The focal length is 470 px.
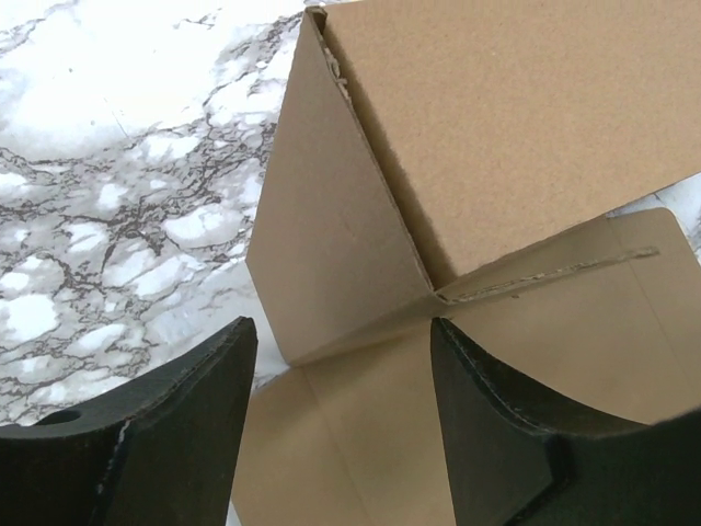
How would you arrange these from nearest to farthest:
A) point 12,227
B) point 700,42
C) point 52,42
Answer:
point 700,42 → point 12,227 → point 52,42

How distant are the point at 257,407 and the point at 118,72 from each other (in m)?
0.196

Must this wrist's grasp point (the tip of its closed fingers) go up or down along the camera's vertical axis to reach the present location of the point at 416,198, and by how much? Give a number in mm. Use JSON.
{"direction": "up", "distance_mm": 33}

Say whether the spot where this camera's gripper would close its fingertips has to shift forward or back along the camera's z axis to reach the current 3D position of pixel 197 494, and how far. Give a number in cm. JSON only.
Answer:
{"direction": "back", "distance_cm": 5.4}

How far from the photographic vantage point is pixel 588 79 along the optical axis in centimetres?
10.8

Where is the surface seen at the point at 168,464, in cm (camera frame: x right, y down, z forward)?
(-3.1, 3.4, 8.1)

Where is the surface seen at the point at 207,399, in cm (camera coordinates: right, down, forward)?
(-3.0, 2.9, 10.0)

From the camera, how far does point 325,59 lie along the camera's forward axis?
9.6 centimetres

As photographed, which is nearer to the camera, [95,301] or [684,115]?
[684,115]

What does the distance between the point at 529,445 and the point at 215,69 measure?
279 millimetres

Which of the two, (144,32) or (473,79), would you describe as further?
(144,32)

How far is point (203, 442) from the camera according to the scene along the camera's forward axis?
9.8 cm

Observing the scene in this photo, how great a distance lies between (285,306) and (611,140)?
14.0cm

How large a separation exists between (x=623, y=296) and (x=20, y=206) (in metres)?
0.370

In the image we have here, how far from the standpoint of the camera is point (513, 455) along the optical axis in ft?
0.223

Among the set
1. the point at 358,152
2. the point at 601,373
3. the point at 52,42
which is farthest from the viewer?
the point at 601,373

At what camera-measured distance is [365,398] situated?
257 mm

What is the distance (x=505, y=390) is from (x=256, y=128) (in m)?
0.233

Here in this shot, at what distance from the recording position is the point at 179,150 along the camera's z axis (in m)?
0.262

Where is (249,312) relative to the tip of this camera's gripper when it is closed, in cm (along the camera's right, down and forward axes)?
(-5.0, 0.6, 10.2)

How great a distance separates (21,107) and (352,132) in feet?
0.749

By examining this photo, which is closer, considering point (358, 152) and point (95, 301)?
point (358, 152)

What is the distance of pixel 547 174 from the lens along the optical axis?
0.319 feet

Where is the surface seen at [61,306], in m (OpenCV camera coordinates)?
(-0.136, 0.020, 0.226)

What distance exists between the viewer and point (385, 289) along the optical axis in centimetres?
11.1

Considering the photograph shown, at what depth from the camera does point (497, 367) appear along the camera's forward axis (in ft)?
0.331

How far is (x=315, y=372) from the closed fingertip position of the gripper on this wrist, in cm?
11.1
